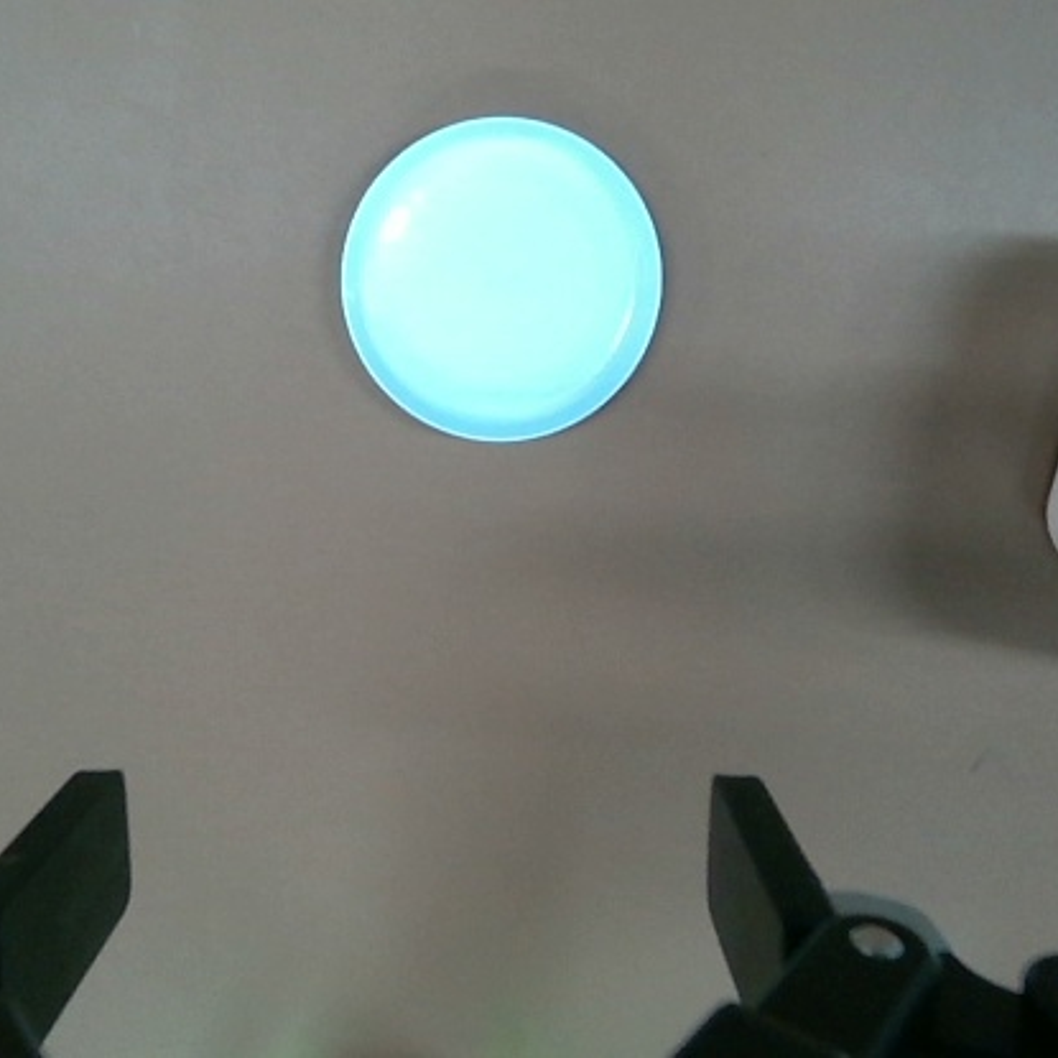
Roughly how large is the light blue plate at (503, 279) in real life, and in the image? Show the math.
True span ~ 18.5 cm
Edges: (502, 118), (502, 439)
Span in the image = 439 - 118 = 321 px
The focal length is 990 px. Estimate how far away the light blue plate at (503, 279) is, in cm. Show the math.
Distance from the camera = focal length * true span / span in the image = 990 * 18.5 / 321 = 57.1 cm
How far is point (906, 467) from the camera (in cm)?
61.8
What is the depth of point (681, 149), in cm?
57.9
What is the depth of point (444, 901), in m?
0.67
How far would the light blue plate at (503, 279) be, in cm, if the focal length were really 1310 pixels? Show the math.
Distance from the camera = focal length * true span / span in the image = 1310 * 18.5 / 321 = 75.5 cm
